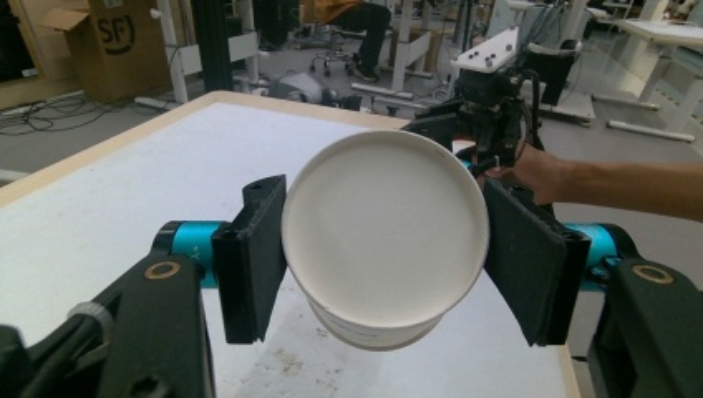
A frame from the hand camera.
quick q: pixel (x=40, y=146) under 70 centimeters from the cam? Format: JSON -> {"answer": false}
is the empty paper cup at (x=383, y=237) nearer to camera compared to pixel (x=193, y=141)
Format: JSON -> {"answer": true}
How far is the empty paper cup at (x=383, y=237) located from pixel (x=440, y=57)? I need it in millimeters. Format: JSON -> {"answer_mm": 3798}
